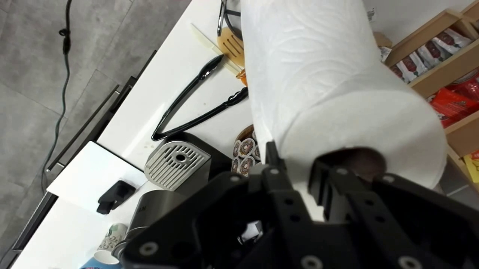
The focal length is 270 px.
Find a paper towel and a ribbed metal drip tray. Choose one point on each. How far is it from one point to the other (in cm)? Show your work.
Paper towel: at (333, 104), depth ≈ 13.0 cm
Ribbed metal drip tray: at (177, 159), depth ≈ 74.1 cm
Difference in the image plane ≈ 23.1 cm
Depth difference = 74.1 - 13.0 = 61.1 cm
Distance = √(difference in the image plane² + depth difference²) = √(23.1² + 61.1²) = 65.3 cm
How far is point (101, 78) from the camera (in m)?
1.586
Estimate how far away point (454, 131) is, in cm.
38.7
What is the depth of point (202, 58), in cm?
60.8
